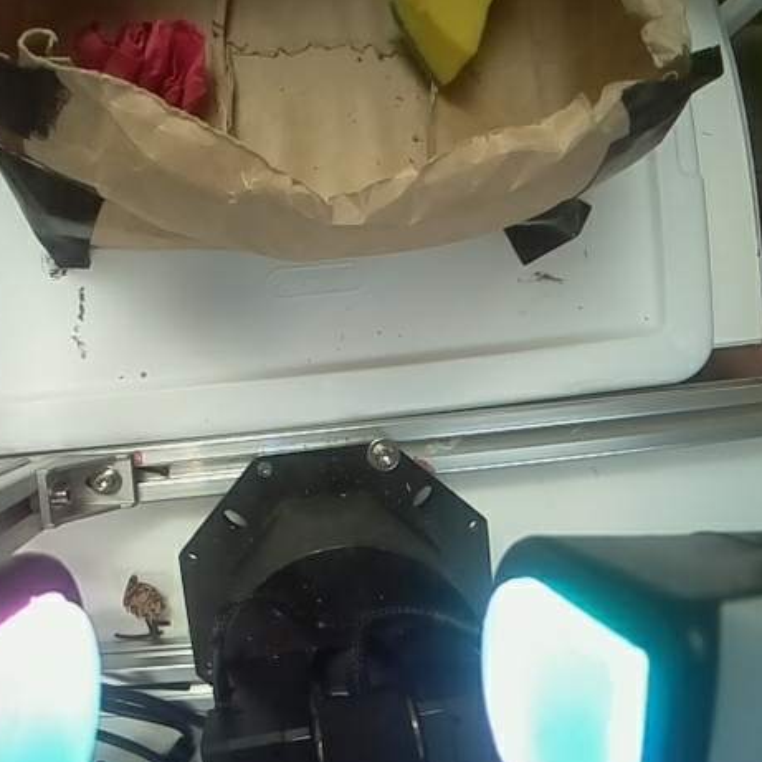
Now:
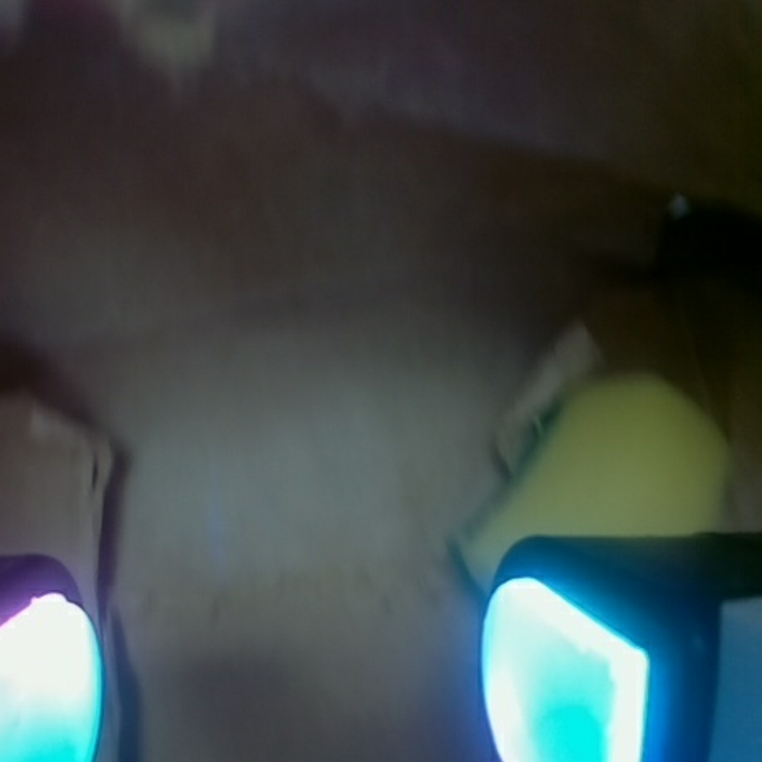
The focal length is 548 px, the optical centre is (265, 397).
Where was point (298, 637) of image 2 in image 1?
[324, 60]
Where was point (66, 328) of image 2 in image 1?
out of view
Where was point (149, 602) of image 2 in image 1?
[259, 38]
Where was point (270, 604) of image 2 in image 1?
[313, 46]
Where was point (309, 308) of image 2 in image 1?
out of view
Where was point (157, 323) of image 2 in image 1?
out of view
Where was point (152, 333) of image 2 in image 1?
out of view
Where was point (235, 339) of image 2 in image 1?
out of view
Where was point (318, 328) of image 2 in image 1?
out of view
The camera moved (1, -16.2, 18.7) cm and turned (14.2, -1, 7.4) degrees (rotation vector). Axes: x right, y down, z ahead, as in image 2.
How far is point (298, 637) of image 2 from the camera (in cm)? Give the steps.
Match in image 1: (324, 60)
Lens distortion: too large to triangulate
Depth: about 12.7 cm
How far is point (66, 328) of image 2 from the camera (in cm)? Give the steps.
Match in image 1: out of view, so can't triangulate
Depth: about 14.1 cm
